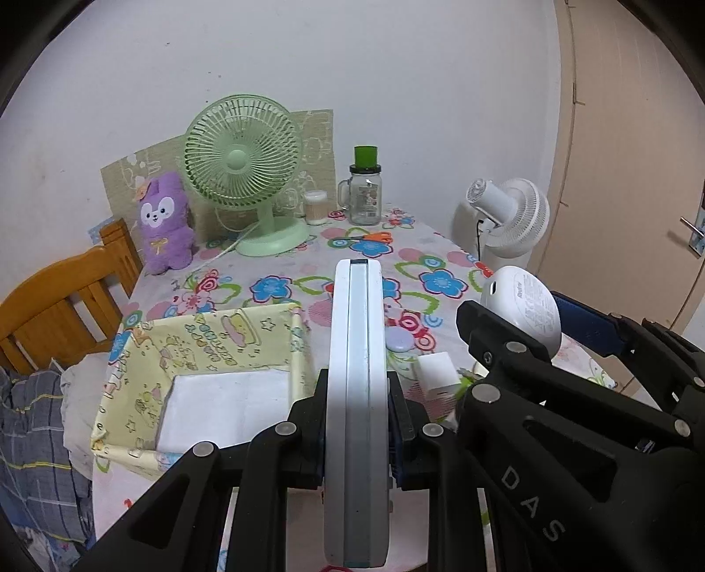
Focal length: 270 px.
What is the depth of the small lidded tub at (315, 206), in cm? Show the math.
Real span ≈ 6.4 cm
Opposite edges: (303, 208), (330, 206)
Span in pixels = √((330 − 303)² + (208 − 206)²) = 27 px
Distance = focal length × real span / span in pixels = 270 × 6.4 / 27 = 64.0 cm
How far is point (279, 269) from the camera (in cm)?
48.2
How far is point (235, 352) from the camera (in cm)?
26.9
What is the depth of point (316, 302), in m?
0.403
